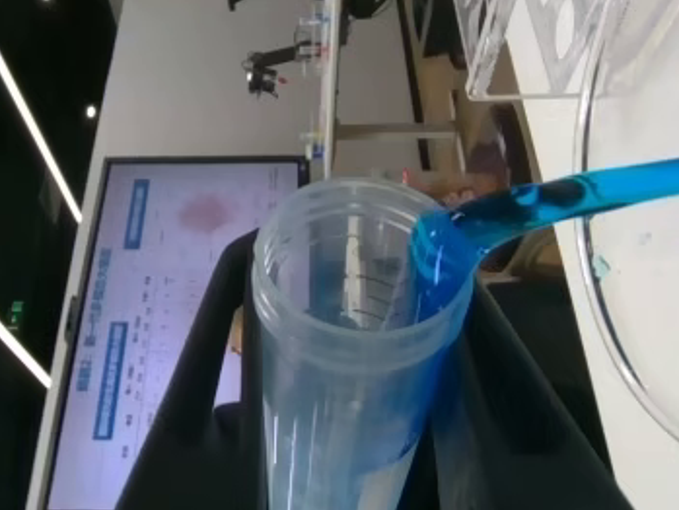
1. What distance separates the spot at (45, 129) from the camera?
Maybe 5.35 m.
2. is the spot at (176, 174) nearer to camera compared to the spot at (582, 316)
(Y/N)
N
3. What distance separates the spot at (18, 405) from the camera?
4.86 m, roughly.
4. what is distance between the spot at (508, 172) and the spot at (543, 150)
That's roughly 0.83 m.
5. Tell me: the spot at (543, 150) or the spot at (395, 115), which is nearer the camera?
The spot at (543, 150) is nearer.
